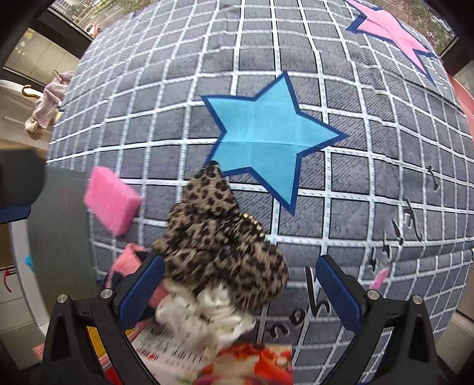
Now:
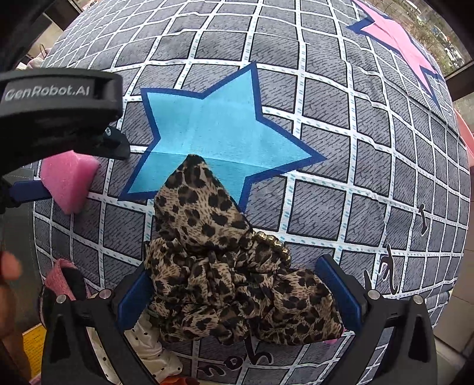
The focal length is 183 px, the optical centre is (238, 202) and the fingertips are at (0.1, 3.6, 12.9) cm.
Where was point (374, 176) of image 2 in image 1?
[385, 145]
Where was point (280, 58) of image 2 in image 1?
[303, 66]
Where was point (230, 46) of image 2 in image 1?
[264, 60]
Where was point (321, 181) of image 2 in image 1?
[348, 151]
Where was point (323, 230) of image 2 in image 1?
[357, 187]
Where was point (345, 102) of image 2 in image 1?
[356, 94]
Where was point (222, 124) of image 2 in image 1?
[272, 118]
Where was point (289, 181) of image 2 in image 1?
[326, 154]
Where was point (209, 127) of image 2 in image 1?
[264, 121]
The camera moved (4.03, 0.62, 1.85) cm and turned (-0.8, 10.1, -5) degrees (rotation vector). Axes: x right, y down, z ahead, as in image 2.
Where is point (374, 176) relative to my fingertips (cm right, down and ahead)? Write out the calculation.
Match in image 1: (385, 145)
Lens distortion: too large to triangulate
Depth ≈ 11.7 cm
Right of the camera ≈ 11.0 cm
Down from the camera ≈ -2.1 cm
Offset = (right, down, depth) - fingertips = (11.0, -2.1, 11.7) - (0.1, 3.6, 12.9) = (10.9, -5.7, -1.2) cm
Between the fingers? no
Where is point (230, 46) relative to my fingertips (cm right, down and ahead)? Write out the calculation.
Match in image 1: (264, 60)
Lens distortion: too large to triangulate
Depth ≈ 11.8 cm
Right of the camera ≈ -0.7 cm
Down from the camera ≈ -13.8 cm
Offset = (right, down, depth) - fingertips = (-0.7, -13.8, 11.8) - (0.1, 3.6, 12.9) = (-0.8, -17.4, -1.1) cm
Between the fingers? no
